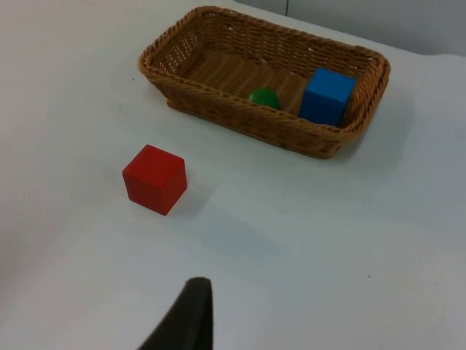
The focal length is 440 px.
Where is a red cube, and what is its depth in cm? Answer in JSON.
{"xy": [154, 179], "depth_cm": 45.2}
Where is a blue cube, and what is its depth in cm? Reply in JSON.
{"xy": [327, 95], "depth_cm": 51.7}
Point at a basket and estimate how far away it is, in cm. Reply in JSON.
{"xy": [241, 117], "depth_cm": 53.8}
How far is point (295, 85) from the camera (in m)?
0.617
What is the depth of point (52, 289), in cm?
42.5
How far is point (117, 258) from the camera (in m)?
0.448
